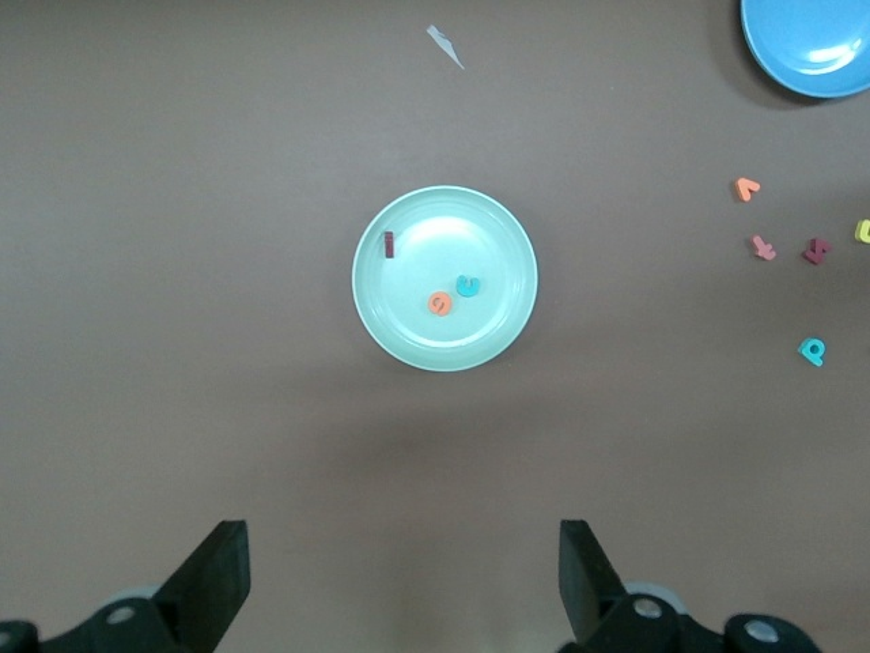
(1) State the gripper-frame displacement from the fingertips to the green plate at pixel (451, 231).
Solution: right: 2.3 cm; up: 13.5 cm; forward: 42.0 cm
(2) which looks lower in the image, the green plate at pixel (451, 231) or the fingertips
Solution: the fingertips
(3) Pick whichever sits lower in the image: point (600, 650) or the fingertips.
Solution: point (600, 650)
